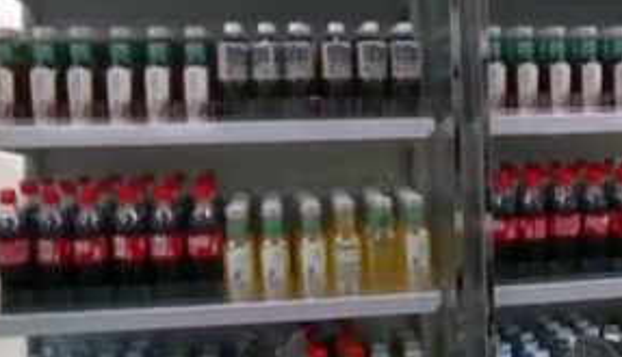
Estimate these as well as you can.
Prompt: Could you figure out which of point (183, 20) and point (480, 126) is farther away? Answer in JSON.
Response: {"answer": "point (183, 20)"}

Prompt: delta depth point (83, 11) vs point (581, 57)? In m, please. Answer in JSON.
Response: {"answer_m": 0.23}

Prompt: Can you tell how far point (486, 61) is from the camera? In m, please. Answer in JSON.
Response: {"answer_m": 1.35}

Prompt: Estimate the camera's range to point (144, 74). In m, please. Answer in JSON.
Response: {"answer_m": 1.47}

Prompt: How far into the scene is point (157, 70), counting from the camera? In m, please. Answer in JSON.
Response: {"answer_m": 1.45}

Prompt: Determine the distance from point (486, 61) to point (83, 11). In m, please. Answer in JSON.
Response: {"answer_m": 0.96}

